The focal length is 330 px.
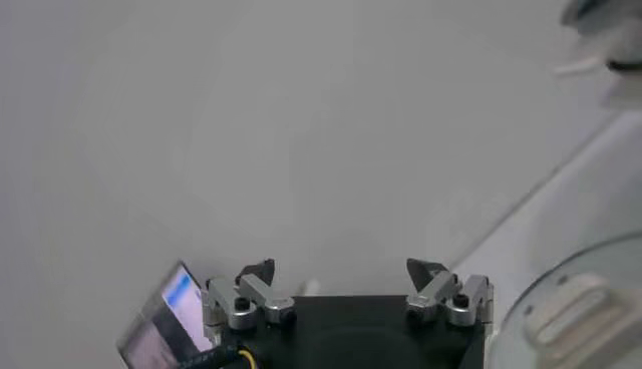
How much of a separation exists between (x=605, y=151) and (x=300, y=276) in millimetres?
620

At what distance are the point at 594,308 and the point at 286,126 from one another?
574 mm

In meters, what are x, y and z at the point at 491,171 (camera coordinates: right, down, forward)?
(0.321, -0.030, 0.631)

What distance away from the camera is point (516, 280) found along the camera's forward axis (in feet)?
1.595

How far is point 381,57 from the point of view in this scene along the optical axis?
0.631 meters

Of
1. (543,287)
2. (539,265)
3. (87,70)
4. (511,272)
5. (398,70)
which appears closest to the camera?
(543,287)

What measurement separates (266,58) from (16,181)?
768 millimetres

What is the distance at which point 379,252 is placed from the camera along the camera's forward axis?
28.09 inches

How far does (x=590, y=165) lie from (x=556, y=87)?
152 millimetres

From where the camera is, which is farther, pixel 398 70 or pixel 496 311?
pixel 398 70

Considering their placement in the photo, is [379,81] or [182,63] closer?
[379,81]

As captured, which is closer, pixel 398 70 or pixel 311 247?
pixel 398 70

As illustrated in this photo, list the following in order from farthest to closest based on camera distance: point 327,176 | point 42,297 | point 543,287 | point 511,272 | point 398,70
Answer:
point 42,297 > point 327,176 > point 398,70 > point 511,272 > point 543,287

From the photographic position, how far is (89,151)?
81.6 centimetres

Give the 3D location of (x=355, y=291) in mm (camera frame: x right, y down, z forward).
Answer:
(71, 234, 744)

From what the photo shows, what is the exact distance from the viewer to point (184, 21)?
0.702 m

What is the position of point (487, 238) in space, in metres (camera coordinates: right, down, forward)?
(0.321, 0.099, 0.647)

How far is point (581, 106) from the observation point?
57.6cm

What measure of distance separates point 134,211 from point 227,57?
17.78 inches

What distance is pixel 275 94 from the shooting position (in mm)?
692

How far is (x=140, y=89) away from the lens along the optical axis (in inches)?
29.72

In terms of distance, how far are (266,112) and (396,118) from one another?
27.4 centimetres

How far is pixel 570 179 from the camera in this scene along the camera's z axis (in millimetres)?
545
